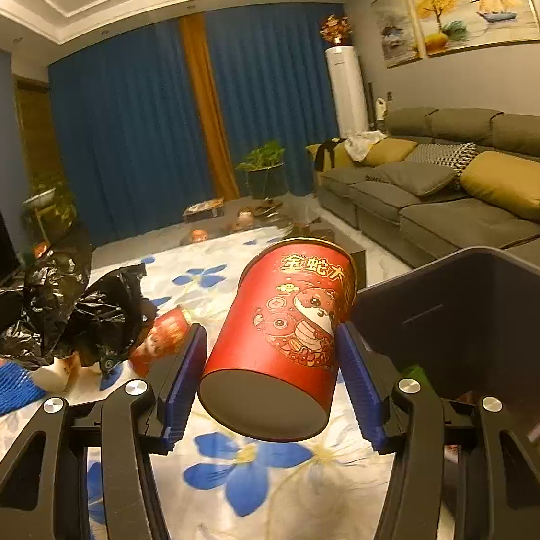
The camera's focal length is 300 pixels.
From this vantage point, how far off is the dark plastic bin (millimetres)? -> 314 millimeters
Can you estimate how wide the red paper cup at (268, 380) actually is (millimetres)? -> 44 millimeters
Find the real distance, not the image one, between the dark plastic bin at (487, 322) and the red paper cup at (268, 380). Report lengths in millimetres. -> 369 millimeters
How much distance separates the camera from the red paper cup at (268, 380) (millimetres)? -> 91 millimeters
